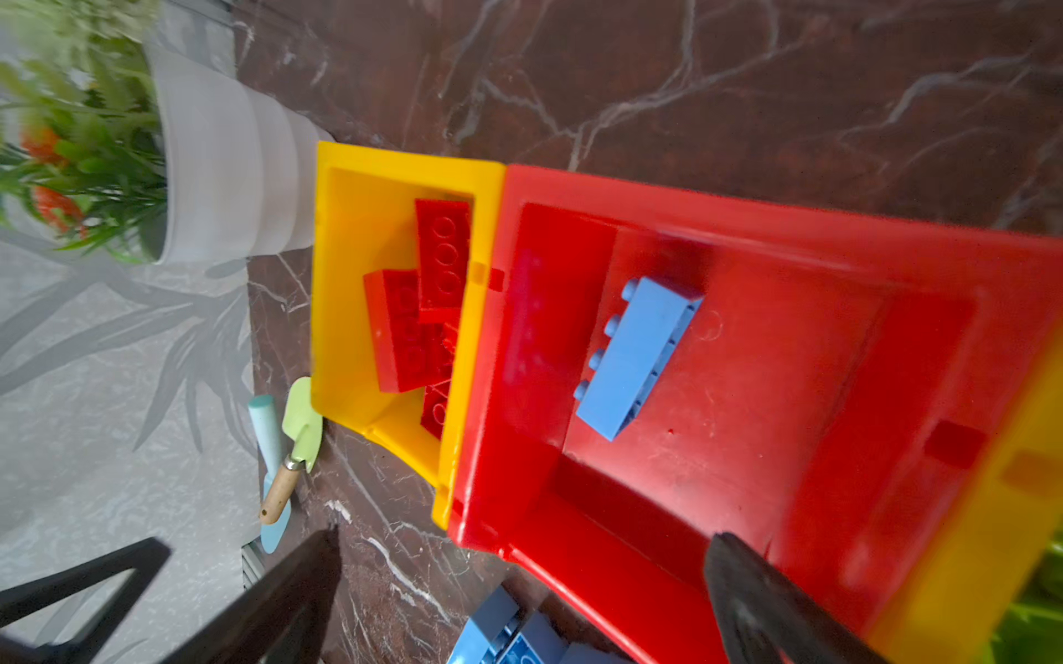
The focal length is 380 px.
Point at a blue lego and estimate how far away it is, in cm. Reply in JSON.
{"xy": [644, 333], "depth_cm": 14.4}
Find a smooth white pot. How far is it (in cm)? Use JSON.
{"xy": [241, 146], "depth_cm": 23.8}
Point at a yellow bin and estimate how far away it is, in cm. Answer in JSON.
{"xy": [356, 236], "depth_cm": 20.5}
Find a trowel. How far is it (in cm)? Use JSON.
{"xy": [300, 425], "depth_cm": 41.7}
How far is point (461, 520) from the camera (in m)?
0.153
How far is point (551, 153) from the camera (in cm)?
19.6
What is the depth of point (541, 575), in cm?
17.5
